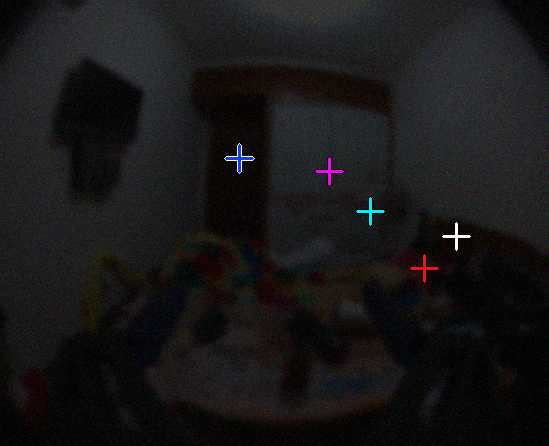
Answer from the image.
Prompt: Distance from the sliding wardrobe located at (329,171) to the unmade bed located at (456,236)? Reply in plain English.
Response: The unmade bed located at (456,236) and the sliding wardrobe located at (329,171) sit about 1.57 metres from each other.

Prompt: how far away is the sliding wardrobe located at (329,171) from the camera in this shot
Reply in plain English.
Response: Along the camera's viewing axis, the sliding wardrobe located at (329,171) is 2.34 metres out.

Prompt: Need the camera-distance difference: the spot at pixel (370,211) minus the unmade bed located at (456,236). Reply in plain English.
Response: The depth gap between the unmade bed located at (456,236) and the farther spot at pixel (370,211) is 1.27 metres.

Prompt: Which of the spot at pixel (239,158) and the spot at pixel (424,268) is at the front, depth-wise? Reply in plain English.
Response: Between the spot at pixel (424,268) and the spot at pixel (239,158), the nearer to the camera turns out to be the spot at pixel (424,268).

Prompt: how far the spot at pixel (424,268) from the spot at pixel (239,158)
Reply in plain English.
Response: The straight-line distance between the spot at pixel (424,268) and the spot at pixel (239,158) is 2.68 metres.

